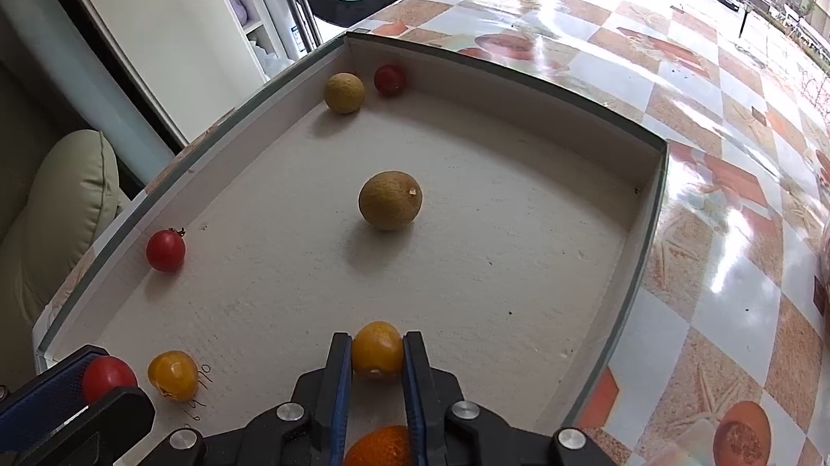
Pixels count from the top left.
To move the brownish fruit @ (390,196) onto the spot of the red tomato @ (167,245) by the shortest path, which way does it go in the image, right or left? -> left
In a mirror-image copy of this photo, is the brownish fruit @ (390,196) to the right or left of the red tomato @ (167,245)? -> left
